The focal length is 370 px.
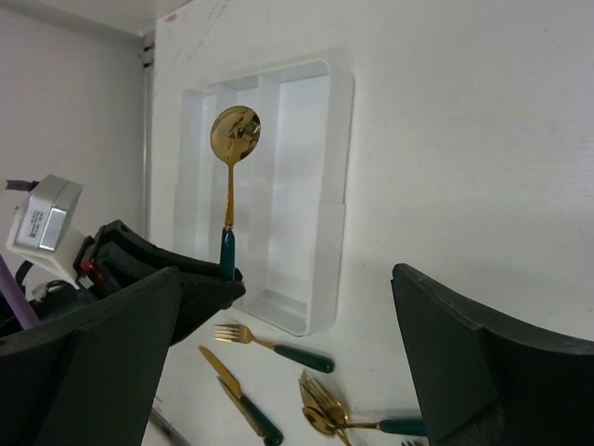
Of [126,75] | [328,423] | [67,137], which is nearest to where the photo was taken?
[328,423]

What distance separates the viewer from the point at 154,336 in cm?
12.1

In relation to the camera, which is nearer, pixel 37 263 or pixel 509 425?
pixel 509 425

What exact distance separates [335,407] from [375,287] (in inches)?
5.28

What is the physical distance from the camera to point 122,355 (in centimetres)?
10.0

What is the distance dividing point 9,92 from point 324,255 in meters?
0.623

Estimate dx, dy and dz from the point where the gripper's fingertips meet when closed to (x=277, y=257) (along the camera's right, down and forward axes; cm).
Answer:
(-1.9, 1.8, 27.9)

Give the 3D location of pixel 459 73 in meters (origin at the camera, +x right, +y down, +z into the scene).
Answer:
(0.126, -0.119, 0.285)

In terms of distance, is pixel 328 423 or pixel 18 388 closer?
pixel 18 388

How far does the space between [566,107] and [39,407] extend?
0.305 metres

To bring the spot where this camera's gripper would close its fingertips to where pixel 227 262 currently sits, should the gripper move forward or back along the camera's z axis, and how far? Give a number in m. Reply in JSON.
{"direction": "forward", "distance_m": 0.174}

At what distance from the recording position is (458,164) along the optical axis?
28.8cm

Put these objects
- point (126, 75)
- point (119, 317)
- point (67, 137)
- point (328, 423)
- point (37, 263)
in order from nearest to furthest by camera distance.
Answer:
point (119, 317)
point (37, 263)
point (328, 423)
point (67, 137)
point (126, 75)

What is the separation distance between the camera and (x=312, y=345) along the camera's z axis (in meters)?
0.402

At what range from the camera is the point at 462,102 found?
284 millimetres

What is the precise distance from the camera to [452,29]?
0.941 ft

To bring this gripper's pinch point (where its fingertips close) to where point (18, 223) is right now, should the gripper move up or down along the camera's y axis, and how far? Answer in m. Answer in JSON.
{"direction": "up", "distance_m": 0.021}

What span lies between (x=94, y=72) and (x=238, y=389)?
0.638m

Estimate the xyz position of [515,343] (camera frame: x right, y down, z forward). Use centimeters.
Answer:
(4.1, 2.2, 6.8)

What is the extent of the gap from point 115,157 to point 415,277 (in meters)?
0.757

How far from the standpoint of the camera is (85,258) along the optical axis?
272 millimetres

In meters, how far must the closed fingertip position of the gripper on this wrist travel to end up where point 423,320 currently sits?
0.058

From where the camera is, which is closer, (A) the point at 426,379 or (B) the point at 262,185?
(A) the point at 426,379

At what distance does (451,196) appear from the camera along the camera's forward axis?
0.962ft

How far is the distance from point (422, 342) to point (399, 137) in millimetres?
243

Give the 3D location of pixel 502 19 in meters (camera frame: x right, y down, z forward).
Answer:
(0.148, -0.150, 0.263)

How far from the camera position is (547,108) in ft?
0.809
